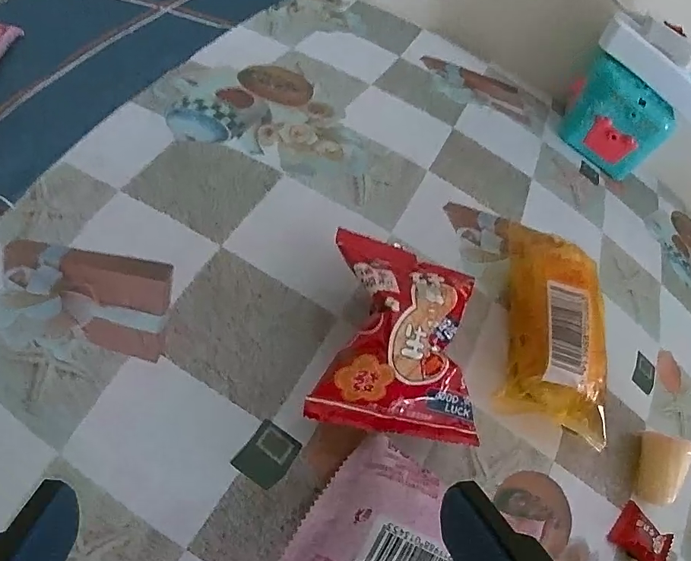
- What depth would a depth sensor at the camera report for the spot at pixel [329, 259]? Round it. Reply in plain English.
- Depth: 23cm.
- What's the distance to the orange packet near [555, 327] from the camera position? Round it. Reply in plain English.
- That's 20cm.
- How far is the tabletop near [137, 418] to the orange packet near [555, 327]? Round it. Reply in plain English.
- roughly 19cm
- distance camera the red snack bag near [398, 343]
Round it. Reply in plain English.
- About 17cm from the camera.
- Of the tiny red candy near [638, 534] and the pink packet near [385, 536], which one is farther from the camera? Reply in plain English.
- Probably the tiny red candy.
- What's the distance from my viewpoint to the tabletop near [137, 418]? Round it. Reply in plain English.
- Somewhere near 17cm.
